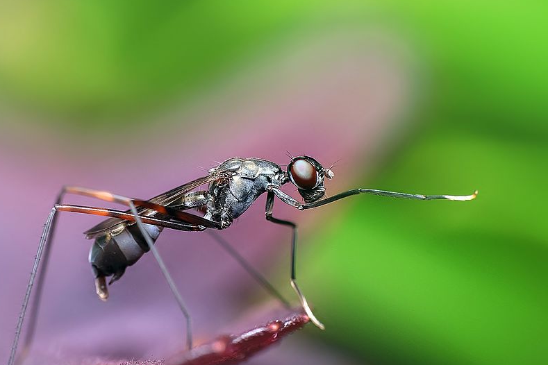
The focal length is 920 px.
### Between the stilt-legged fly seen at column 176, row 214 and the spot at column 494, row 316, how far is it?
Roughly 0.011 m in a straight line.

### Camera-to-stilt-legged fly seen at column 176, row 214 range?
Around 0.029 m.

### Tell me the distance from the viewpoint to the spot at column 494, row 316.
Maybe 0.024 m.

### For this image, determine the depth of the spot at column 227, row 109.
0.029 m.

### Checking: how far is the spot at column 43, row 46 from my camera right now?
I'd estimate 0.031 m.

